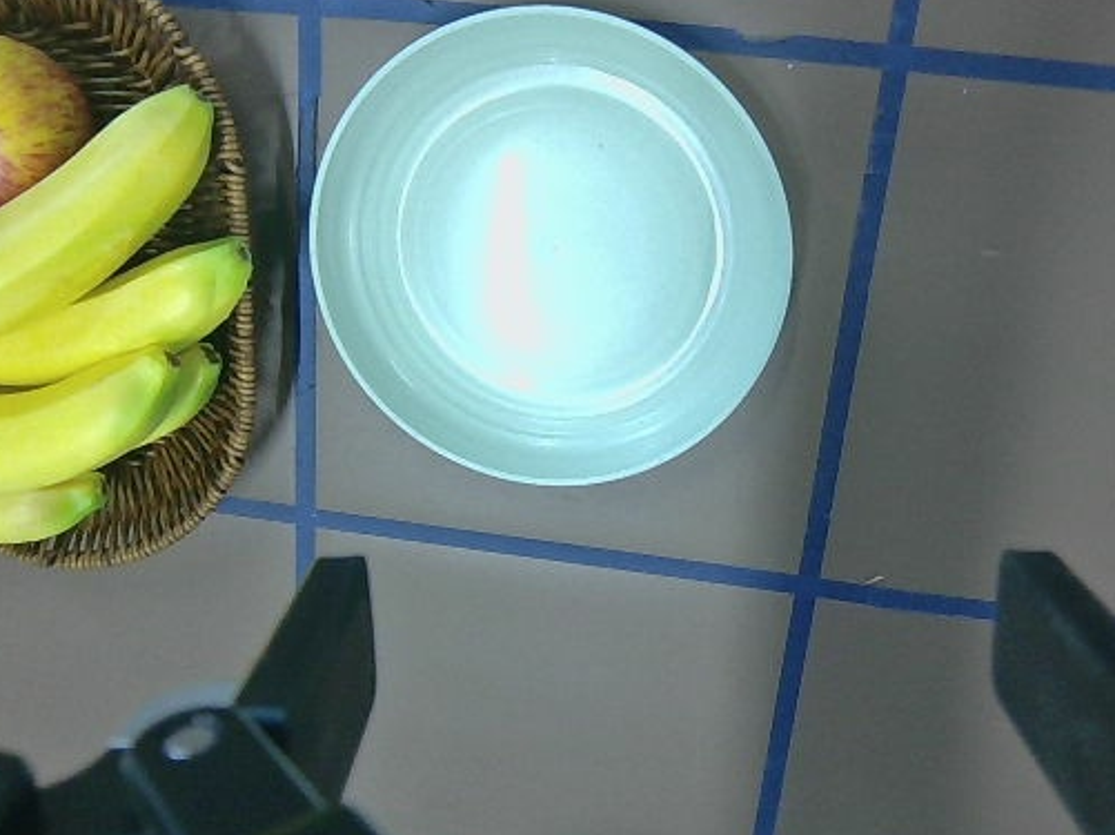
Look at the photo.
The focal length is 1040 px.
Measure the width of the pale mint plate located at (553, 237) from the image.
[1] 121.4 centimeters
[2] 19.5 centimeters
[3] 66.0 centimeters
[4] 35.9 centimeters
2
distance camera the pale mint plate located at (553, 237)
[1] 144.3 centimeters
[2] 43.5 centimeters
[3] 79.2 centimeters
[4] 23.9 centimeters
2
